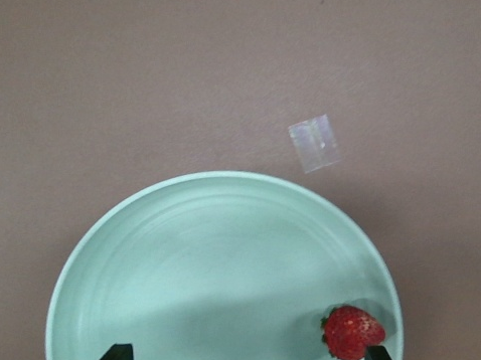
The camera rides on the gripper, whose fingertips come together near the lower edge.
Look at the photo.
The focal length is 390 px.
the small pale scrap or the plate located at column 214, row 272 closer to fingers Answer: The plate.
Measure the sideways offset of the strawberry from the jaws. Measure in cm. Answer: Right by 5.2 centimetres.
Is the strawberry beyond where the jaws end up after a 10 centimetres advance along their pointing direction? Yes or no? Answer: No.
